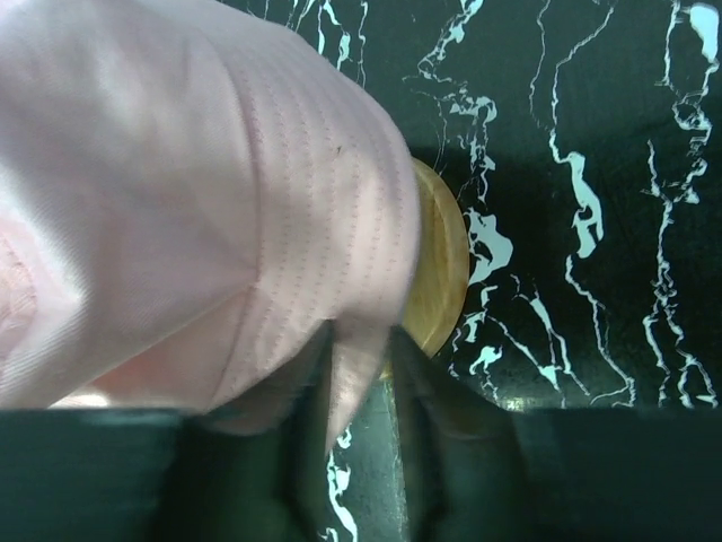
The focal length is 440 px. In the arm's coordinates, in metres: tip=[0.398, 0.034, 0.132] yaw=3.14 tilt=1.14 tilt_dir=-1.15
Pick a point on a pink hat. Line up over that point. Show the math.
Pink hat: at (209, 197)
Going straight down, the gripper lands at: (360, 333)
Offset right in the picture ~ -0.017 m
Offset up in the picture ~ 0.041 m
Picture right, in the arm's axes = (cos(yaw), sin(yaw)) = (cos(3.14), sin(3.14)) = (-1.000, 0.002)
Picture up, in the arm's axes = (-sin(yaw), cos(yaw)) = (-0.002, -1.000)
Move = offset right * picture right + offset up * picture up = -0.017 * (-1.000, 0.002) + 0.041 * (-0.002, -1.000) = (0.017, -0.041) m
Goal = tip + move = (0.398, 0.034) + (0.017, -0.041) = (0.415, -0.007) m
Distance to move = sqrt(0.017**2 + (-0.041)**2) = 0.044 m
Lined up already (within 0.02 m)? 0.044 >= 0.02, so no
